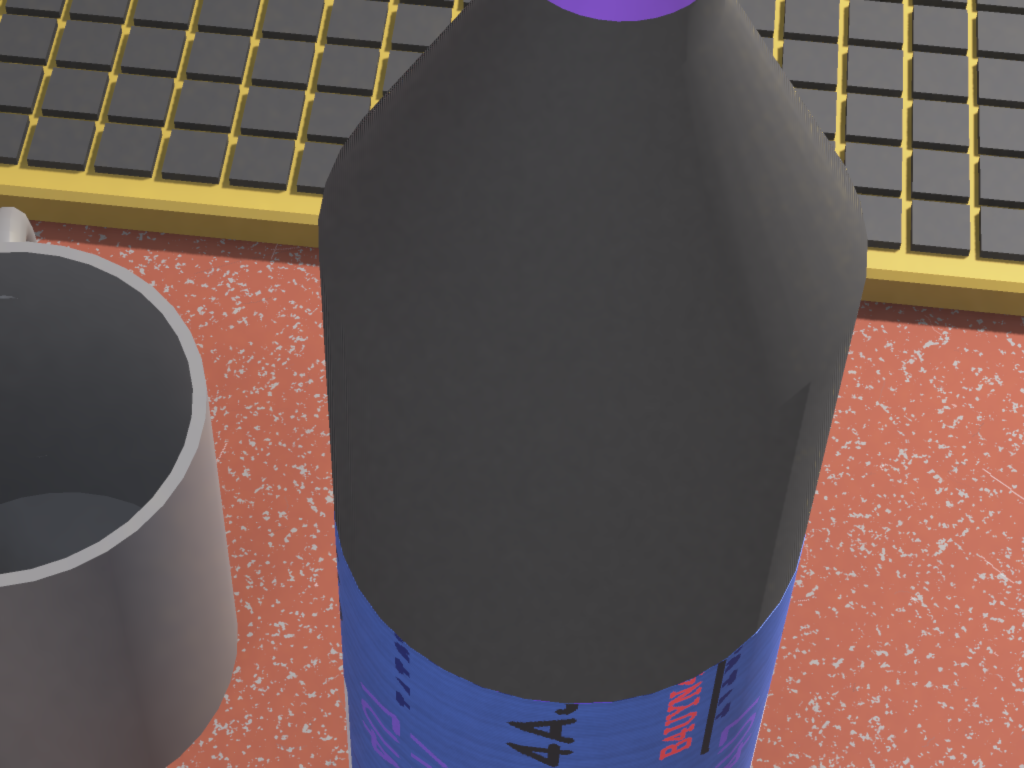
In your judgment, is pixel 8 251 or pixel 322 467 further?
pixel 322 467

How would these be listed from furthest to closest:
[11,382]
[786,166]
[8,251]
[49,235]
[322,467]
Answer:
[49,235]
[322,467]
[11,382]
[8,251]
[786,166]

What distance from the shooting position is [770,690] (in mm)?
602

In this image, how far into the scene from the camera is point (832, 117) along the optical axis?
691mm

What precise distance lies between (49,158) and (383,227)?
331 mm

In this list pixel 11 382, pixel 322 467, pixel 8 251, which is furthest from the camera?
pixel 322 467

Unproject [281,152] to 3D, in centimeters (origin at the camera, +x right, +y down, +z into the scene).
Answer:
(-6.5, -6.5, 67.8)

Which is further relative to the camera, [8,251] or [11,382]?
[11,382]

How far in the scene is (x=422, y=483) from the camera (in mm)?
383

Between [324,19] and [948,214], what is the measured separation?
0.627 ft

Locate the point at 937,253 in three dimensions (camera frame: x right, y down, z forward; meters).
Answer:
(0.118, -0.036, 0.667)

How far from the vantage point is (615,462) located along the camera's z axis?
36.2 centimetres

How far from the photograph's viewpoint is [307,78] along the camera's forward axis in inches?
27.34

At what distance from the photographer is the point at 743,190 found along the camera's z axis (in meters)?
0.35

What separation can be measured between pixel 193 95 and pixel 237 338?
0.253 feet

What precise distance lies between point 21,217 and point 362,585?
18.4 cm

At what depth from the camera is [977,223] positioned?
0.67 m

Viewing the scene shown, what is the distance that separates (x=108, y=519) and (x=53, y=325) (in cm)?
7.3

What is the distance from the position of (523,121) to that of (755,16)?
38.6 centimetres

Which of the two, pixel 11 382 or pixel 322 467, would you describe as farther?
pixel 322 467

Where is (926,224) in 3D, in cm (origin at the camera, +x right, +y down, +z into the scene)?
(11.5, -4.4, 66.9)

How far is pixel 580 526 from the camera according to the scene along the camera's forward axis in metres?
0.38

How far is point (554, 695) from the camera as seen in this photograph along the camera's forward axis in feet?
1.38
